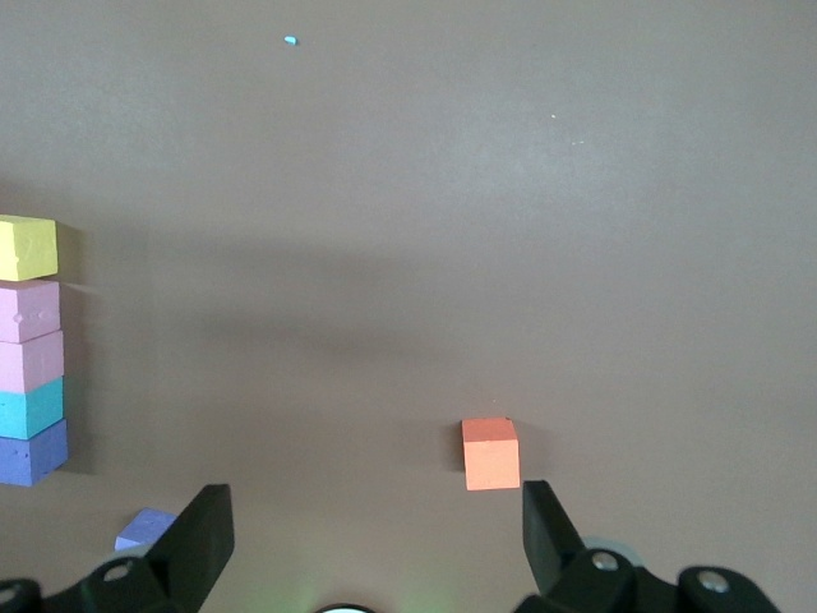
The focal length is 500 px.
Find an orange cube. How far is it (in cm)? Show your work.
Position in the image: (489, 437)
Edge pixels: (488, 417), (493, 488)
Size in the image = sqrt((493 - 488)^2 + (488 - 417)^2) = 71 px
Actual size ≈ 7.9 cm
Distance from the camera = focal length * actual size / size in the image = 500 * 7.9 / 71 = 55.6 cm
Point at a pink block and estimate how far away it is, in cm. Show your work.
Position in the image: (29, 364)
Edge pixels: (30, 342), (33, 389)
Size in the image = sqrt((33 - 30)^2 + (389 - 342)^2) = 47 px
Actual size ≈ 5.7 cm
Distance from the camera = focal length * actual size / size in the image = 500 * 5.7 / 47 = 60.6 cm
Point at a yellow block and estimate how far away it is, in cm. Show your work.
Position in the image: (27, 236)
Edge pixels: (28, 217), (28, 279)
Size in the image = 279 - 217 = 62 px
Actual size ≈ 6.7 cm
Distance from the camera = focal length * actual size / size in the image = 500 * 6.7 / 62 = 54.0 cm
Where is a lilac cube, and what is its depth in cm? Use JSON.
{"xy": [27, 460], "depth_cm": 58.1}
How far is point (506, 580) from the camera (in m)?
0.650
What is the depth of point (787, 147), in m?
0.514
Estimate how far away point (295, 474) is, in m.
0.631
